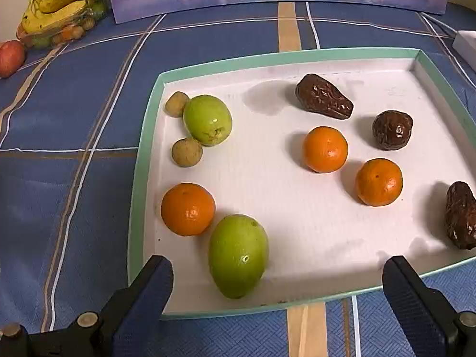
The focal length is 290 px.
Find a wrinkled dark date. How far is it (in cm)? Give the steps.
Position in the image: (318, 95)
Edge pixels: (298, 84), (350, 116)
Size in pixels = √((350 − 298)² + (116 − 84)²) = 61 px
Actual size ≈ 5.4 cm
Depth = focal length × actual size / size in pixels = 290 × 5.4 / 61 = 25.7 cm
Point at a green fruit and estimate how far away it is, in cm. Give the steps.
Position in the image: (238, 249)
Edge pixels: (238, 214), (238, 297)
Size in pixels = 297 − 214 = 83 px
Actual size ≈ 5.1 cm
Depth = focal length × actual size / size in pixels = 290 × 5.1 / 83 = 17.8 cm
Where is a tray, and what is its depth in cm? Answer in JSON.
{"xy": [331, 244], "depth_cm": 19.6}
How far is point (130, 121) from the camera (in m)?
0.27
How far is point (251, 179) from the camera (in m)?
0.23
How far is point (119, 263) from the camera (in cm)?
19.3
